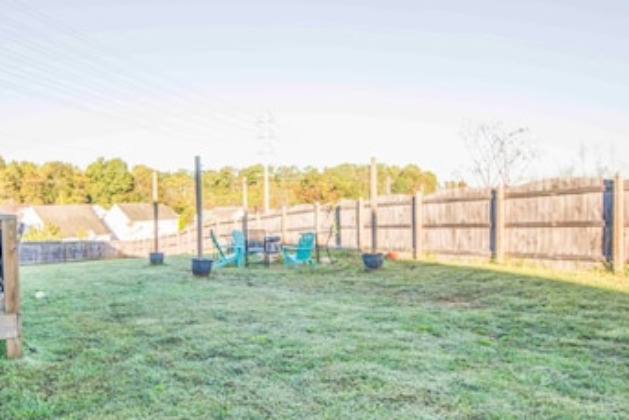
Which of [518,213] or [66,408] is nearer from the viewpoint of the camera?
[66,408]

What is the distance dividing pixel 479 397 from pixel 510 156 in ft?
54.2

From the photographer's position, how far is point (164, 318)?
6.56 metres

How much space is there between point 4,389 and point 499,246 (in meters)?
9.85

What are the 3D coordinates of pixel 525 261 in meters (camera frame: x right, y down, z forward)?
(3.97, 1.00, 11.14)

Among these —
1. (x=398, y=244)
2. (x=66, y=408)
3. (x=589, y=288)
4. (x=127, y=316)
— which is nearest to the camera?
(x=66, y=408)

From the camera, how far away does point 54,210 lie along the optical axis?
42095 mm

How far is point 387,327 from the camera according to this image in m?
6.18

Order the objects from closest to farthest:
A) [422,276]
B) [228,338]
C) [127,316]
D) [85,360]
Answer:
[85,360] → [228,338] → [127,316] → [422,276]

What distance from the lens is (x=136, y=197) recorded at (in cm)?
5479

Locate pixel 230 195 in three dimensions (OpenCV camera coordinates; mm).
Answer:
(-7471, -1239, 45688)

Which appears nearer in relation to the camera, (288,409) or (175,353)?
(288,409)

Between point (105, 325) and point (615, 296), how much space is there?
6.75 metres

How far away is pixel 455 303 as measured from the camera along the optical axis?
7.79 m

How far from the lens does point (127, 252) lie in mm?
24396

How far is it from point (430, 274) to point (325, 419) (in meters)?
7.48

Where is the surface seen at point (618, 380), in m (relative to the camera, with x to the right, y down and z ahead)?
(2.22, 1.28, 4.39)

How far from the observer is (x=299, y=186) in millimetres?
38662

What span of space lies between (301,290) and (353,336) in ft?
11.9

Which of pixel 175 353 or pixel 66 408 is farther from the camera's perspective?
pixel 175 353

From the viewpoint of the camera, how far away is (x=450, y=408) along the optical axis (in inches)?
144

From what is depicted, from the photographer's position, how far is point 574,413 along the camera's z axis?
3643 millimetres

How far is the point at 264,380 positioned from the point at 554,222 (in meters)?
8.11
